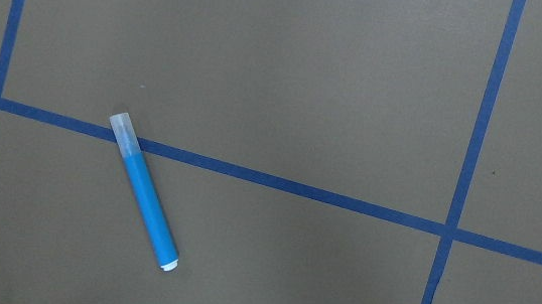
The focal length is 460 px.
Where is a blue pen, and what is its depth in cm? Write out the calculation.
Location: (120, 121)
Edges: (117, 114), (171, 269)
Size in the image = sqrt((171 - 117)**2 + (269 - 114)**2) = 164 px
Actual size ~ 13.3 cm
Distance from the camera = focal length * actual size / size in the image = 460 * 13.3 / 164 = 37.3 cm
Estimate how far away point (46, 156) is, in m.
0.389
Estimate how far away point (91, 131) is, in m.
0.388
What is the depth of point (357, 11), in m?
0.382
